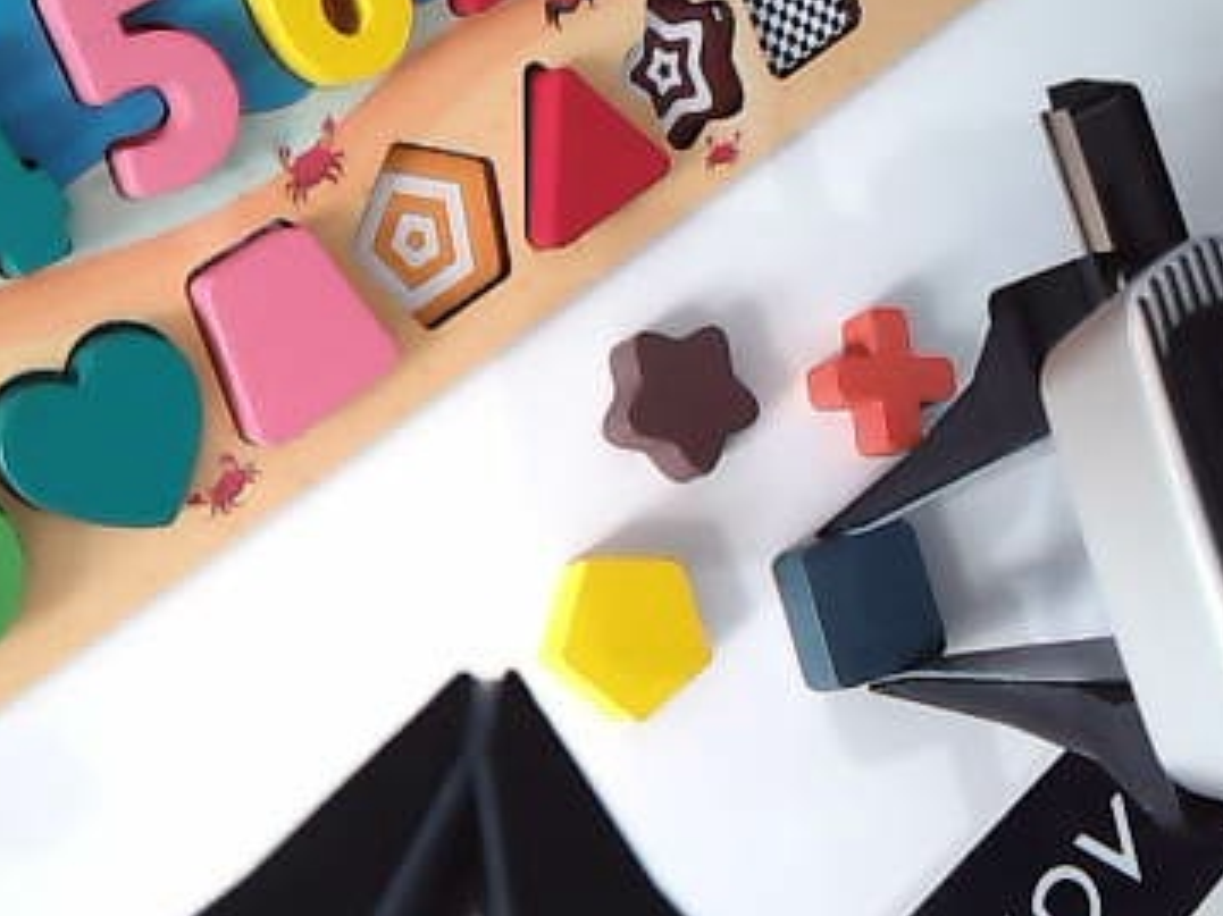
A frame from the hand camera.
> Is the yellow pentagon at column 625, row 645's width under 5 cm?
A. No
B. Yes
B
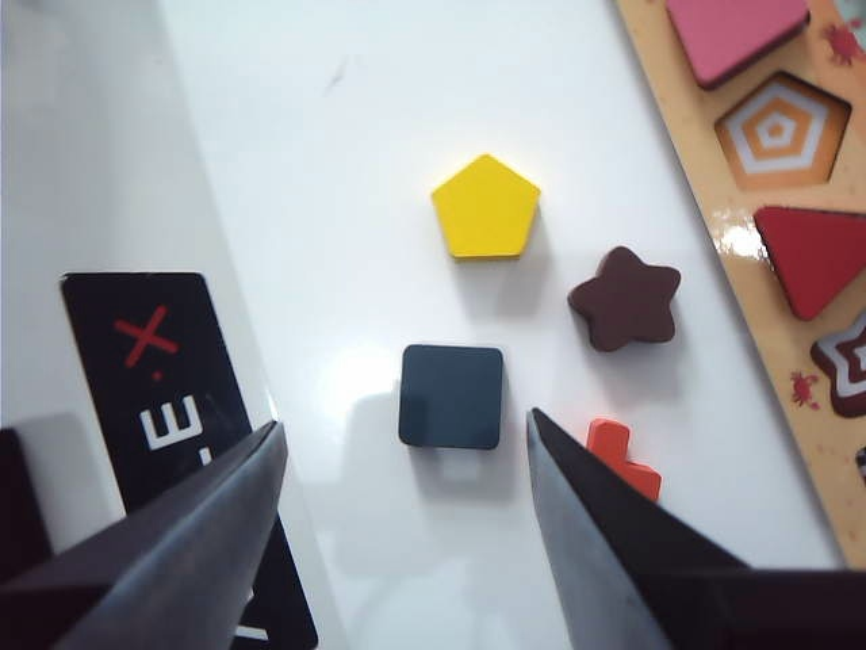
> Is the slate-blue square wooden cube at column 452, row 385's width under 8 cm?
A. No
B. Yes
B
